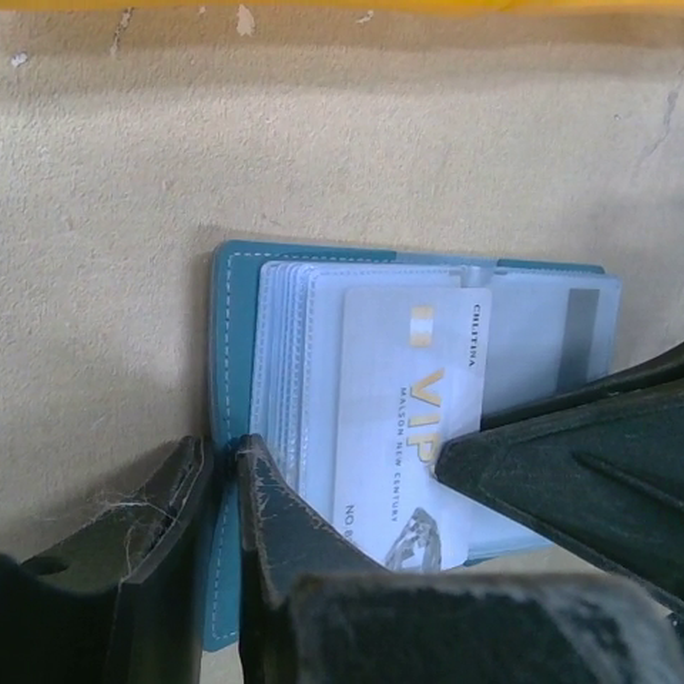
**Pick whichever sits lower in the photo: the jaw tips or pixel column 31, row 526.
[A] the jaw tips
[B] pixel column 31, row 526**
[B] pixel column 31, row 526

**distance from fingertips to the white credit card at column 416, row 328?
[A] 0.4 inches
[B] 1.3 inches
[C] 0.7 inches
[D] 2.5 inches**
[D] 2.5 inches

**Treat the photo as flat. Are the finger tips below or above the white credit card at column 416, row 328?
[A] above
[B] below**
[B] below

